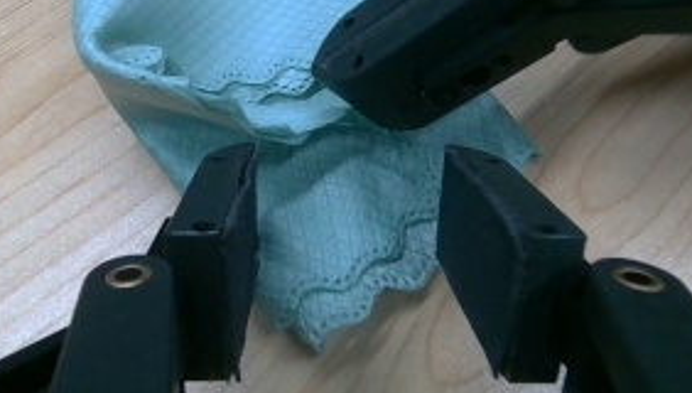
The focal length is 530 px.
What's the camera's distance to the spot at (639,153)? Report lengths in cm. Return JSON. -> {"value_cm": 13.0}
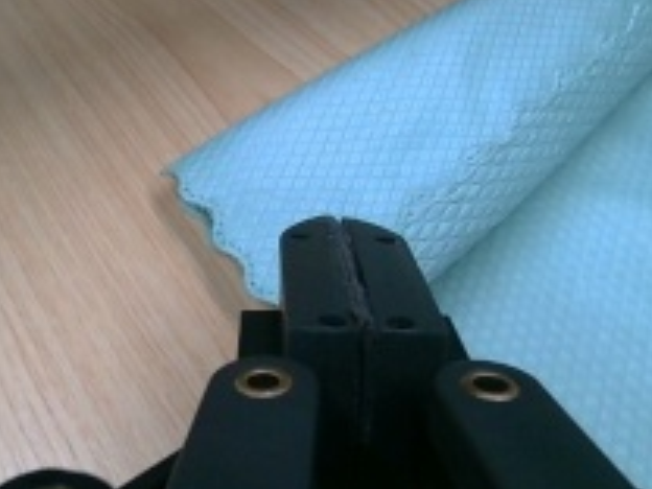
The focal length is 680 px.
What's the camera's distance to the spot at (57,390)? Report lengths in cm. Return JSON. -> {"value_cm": 12.8}
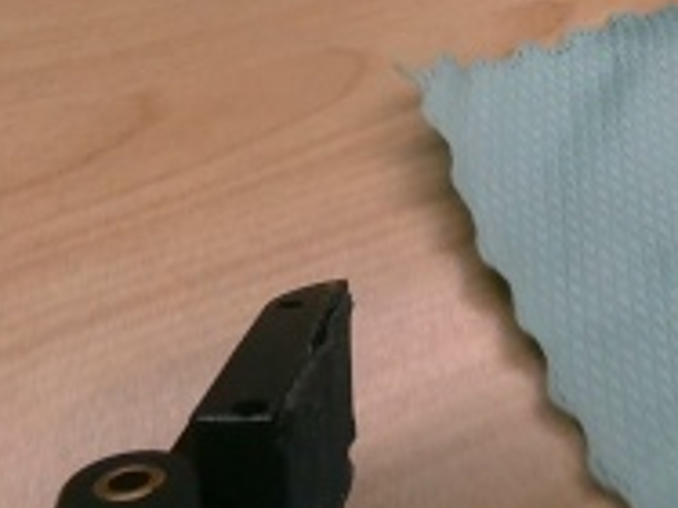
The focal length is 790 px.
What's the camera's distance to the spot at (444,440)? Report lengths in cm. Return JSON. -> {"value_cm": 12.4}
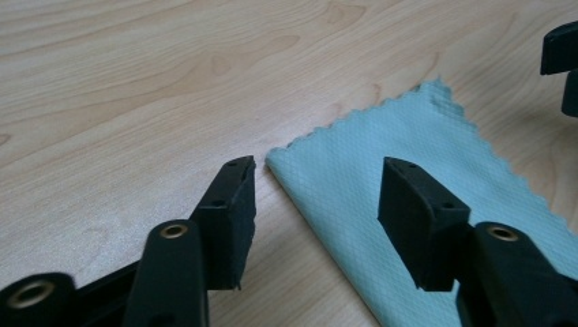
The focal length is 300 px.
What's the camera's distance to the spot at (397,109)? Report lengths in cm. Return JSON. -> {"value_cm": 17.7}
